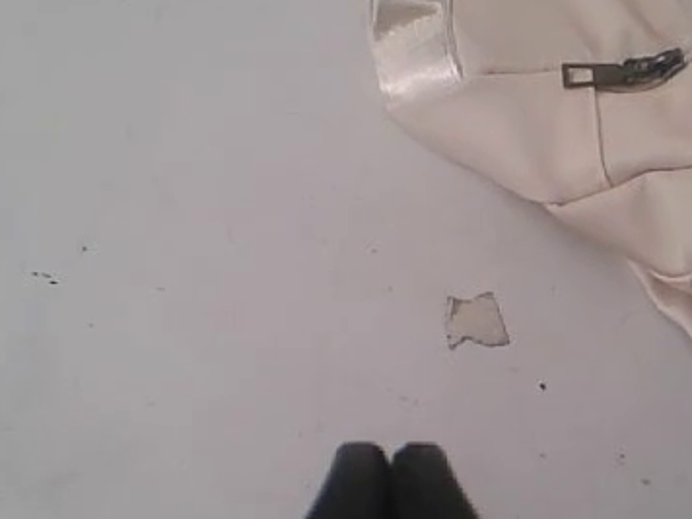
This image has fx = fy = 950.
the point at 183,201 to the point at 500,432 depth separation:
0.05 meters
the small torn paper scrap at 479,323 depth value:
0.32 meters
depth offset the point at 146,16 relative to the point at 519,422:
0.11 meters
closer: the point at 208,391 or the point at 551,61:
The point at 208,391
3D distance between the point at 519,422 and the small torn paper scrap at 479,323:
0.04 meters
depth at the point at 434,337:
0.31 meters
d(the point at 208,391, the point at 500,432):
0.09 meters
